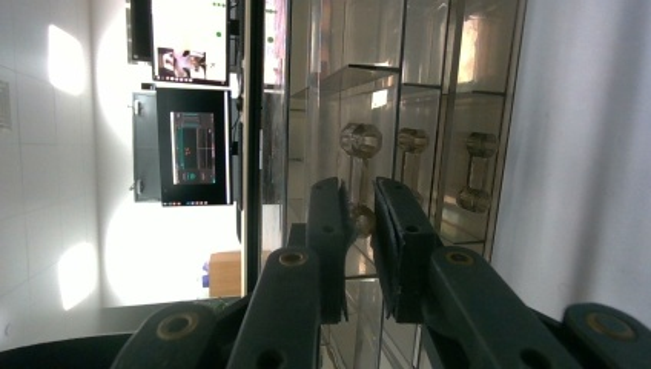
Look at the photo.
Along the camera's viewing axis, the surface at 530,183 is 14.5 cm out.
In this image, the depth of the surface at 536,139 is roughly 14.2 cm.
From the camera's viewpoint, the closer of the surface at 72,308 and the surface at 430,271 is the surface at 430,271.
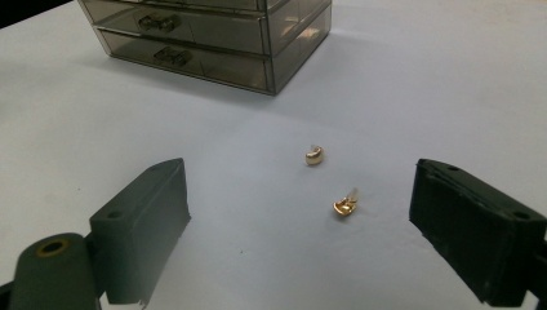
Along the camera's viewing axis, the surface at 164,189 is 8.0 cm out.
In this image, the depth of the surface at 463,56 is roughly 25.8 cm.
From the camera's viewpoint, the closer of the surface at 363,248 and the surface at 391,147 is the surface at 363,248.
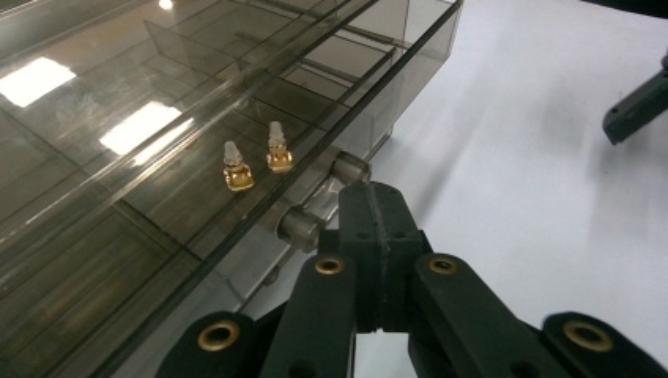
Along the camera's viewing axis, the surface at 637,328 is 16.3 cm out.
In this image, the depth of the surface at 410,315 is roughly 7.7 cm.
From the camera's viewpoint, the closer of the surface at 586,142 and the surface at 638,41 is the surface at 586,142.
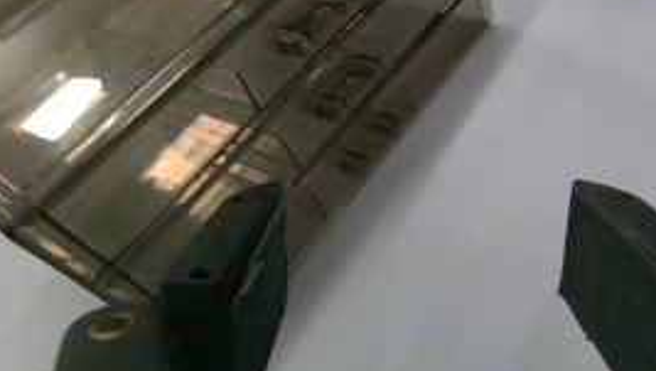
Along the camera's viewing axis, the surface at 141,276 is 18.0 cm out.
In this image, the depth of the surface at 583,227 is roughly 9.1 cm.
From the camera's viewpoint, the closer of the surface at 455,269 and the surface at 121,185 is the surface at 121,185.
